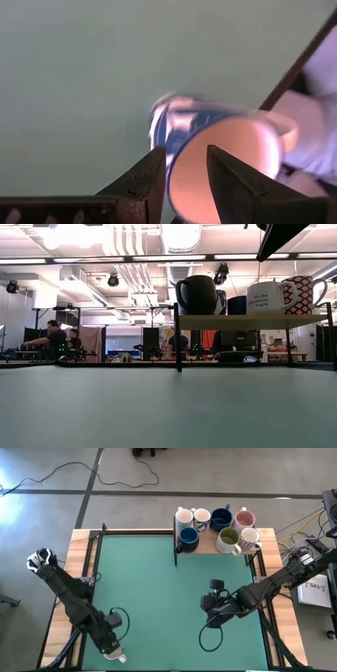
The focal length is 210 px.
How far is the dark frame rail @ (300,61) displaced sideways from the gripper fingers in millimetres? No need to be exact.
For the dark frame rail @ (300,61): 163 millimetres to the right.

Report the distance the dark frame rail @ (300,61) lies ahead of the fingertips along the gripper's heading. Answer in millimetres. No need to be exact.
Roughly 183 millimetres ahead of the tips.

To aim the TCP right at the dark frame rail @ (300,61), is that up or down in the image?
Up, toward the dark frame rail @ (300,61).

